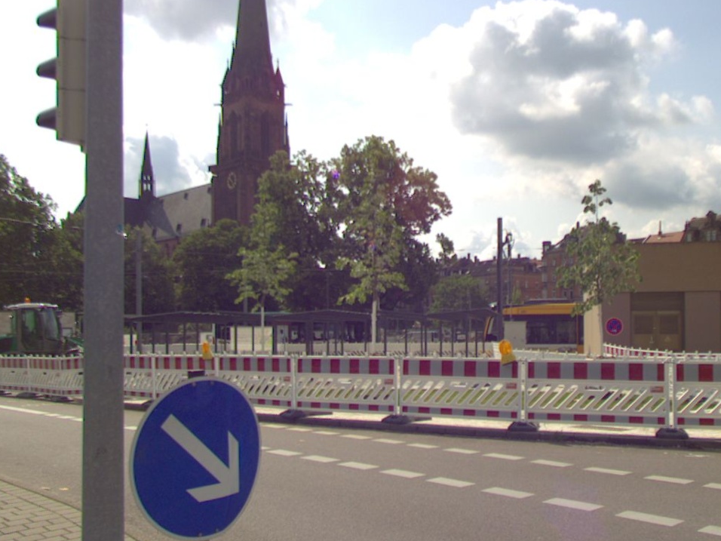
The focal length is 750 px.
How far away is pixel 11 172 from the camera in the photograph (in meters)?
82.8

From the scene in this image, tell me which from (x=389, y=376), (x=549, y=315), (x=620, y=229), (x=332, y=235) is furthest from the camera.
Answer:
(x=332, y=235)

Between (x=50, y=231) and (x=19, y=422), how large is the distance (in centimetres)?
7228

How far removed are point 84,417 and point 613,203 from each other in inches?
546

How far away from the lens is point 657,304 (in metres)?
25.9

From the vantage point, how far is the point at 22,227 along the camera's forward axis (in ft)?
255

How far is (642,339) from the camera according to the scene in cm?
2587

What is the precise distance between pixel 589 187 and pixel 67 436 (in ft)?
45.9

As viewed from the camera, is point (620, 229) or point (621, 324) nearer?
point (620, 229)

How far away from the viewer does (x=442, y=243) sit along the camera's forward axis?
74036 mm

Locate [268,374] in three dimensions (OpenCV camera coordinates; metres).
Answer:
(-1.69, 1.90, 14.04)

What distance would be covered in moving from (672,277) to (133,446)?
67.6 feet

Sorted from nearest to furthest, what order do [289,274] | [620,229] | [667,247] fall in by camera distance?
[620,229]
[289,274]
[667,247]

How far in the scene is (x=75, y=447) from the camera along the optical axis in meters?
10.4

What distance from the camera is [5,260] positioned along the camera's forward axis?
262ft

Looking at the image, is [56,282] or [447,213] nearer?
[447,213]

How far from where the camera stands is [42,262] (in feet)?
265

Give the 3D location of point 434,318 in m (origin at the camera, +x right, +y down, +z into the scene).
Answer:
(2.68, 1.68, 27.04)

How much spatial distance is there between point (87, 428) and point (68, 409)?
5.18 m

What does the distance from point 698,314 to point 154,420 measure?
62.0 ft

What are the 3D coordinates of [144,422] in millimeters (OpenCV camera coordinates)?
(-4013, 2767, 14176)

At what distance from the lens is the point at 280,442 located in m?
10.8

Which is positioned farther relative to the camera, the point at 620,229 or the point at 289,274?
the point at 289,274
